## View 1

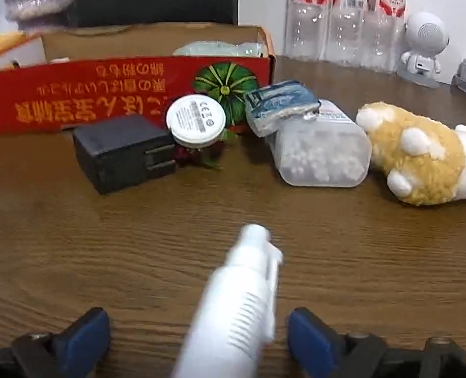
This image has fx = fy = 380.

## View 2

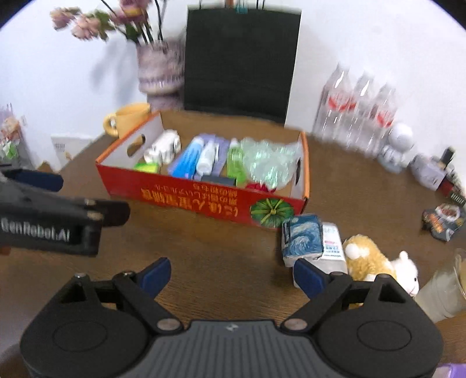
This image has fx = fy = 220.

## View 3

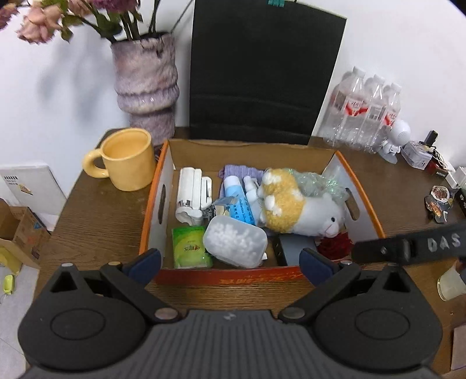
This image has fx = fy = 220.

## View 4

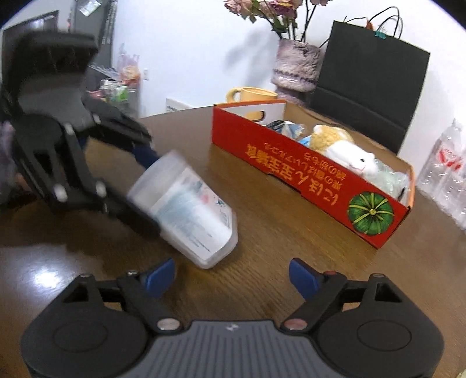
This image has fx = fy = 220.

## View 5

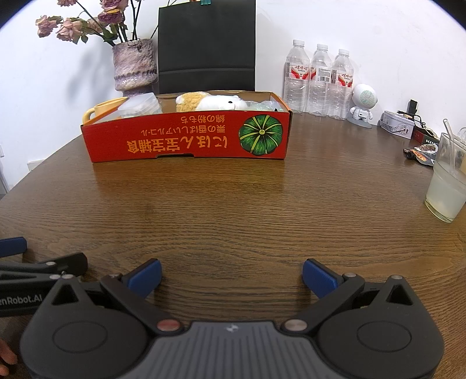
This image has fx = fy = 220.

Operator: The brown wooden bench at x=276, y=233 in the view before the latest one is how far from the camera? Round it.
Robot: 23 centimetres
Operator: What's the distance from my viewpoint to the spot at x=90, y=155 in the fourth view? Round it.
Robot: 30 centimetres
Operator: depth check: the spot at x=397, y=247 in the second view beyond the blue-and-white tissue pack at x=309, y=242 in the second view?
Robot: yes
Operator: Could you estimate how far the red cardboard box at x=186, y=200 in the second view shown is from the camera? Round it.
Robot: 31 centimetres
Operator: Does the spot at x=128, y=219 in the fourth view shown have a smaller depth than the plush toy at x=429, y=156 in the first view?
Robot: yes
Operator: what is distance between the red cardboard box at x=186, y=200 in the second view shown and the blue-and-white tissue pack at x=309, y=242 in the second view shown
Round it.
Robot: 18 centimetres
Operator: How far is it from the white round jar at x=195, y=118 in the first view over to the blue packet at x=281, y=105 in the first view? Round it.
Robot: 6 centimetres
